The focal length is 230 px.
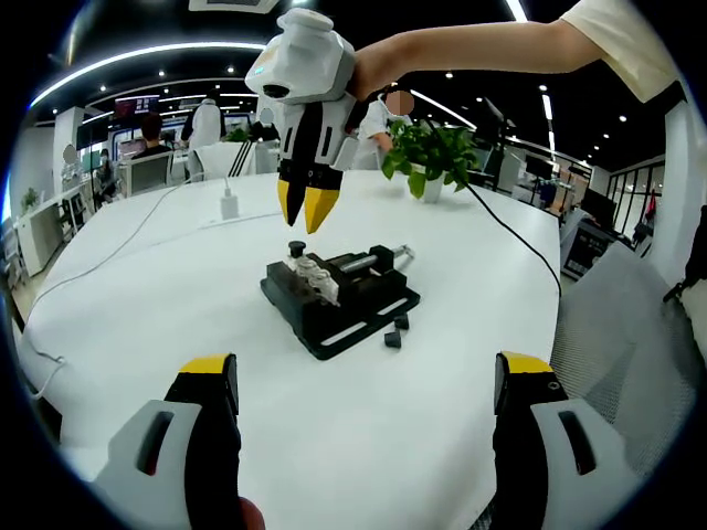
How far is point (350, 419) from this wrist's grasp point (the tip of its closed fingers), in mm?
65

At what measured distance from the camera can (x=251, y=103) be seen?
4.464 meters

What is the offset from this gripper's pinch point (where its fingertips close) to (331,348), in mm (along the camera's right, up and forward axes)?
(-30, -23, 80)

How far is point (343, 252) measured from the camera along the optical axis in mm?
377

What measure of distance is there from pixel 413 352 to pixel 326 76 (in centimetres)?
24.8

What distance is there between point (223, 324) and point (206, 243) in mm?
219

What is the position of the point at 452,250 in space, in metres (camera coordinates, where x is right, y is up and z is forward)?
(0.181, 0.014, 0.442)

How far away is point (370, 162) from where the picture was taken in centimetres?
161.4

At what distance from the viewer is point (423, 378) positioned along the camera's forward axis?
179mm

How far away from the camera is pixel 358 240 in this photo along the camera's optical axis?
427 mm

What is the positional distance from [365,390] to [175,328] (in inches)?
7.84

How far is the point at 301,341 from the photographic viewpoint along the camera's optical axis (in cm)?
20.1

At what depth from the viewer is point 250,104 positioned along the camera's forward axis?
4466 millimetres

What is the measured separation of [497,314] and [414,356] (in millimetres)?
149

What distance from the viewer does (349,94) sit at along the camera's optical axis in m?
0.160

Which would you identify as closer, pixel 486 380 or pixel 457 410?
pixel 457 410

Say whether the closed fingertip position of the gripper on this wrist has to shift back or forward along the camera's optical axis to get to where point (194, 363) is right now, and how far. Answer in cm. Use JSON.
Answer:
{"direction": "back", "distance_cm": 4.3}

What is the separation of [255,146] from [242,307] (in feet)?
3.619

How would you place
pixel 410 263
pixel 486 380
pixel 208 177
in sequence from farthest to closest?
pixel 208 177 > pixel 410 263 > pixel 486 380

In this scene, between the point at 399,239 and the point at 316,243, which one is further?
the point at 399,239

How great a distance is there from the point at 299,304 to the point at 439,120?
19.465ft

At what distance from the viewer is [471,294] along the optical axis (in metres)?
0.307

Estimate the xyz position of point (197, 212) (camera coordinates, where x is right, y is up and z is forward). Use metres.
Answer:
(-0.420, 0.113, 0.485)

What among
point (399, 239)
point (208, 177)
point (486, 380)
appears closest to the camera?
point (486, 380)

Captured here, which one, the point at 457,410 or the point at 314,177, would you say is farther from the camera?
the point at 314,177

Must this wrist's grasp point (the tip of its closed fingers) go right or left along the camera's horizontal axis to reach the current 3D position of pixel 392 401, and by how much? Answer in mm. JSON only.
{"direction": "right", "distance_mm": 21}

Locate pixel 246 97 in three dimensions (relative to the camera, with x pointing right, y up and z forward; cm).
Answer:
(-288.0, 400.9, 436.5)
